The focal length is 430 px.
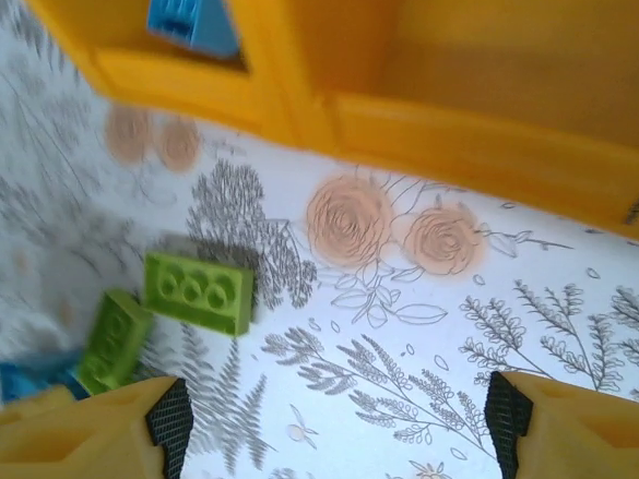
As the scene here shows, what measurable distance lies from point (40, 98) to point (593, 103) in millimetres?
315

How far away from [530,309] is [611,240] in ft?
0.12

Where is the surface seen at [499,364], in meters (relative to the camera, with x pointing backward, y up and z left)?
(-0.159, -0.047, -0.068)

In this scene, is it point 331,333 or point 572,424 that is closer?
point 572,424

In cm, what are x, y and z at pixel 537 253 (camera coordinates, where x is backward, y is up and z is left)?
(-15.0, -0.5, -7.9)

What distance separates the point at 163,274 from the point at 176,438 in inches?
5.79

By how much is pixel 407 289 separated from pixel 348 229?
0.04 m

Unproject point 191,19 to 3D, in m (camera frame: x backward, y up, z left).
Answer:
(-0.171, 0.089, 0.052)

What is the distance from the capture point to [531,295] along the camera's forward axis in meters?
0.15

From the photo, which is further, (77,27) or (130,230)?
(130,230)

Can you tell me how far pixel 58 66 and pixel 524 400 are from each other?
31.5 cm

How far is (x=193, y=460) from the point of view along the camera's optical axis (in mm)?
238

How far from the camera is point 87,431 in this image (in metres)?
0.07

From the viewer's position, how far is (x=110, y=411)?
2.95 inches

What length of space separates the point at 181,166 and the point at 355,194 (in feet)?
0.33

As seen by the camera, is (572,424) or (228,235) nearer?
(572,424)

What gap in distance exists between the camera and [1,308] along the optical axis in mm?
321

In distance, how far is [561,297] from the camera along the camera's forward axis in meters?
0.15

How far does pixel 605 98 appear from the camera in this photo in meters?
0.14

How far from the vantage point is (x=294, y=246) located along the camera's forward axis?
19.8 cm

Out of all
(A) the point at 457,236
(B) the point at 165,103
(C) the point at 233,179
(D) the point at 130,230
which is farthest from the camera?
(D) the point at 130,230

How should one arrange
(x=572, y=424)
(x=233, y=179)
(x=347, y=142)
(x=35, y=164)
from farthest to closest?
(x=35, y=164) > (x=233, y=179) > (x=347, y=142) > (x=572, y=424)

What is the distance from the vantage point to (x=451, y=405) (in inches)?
6.63
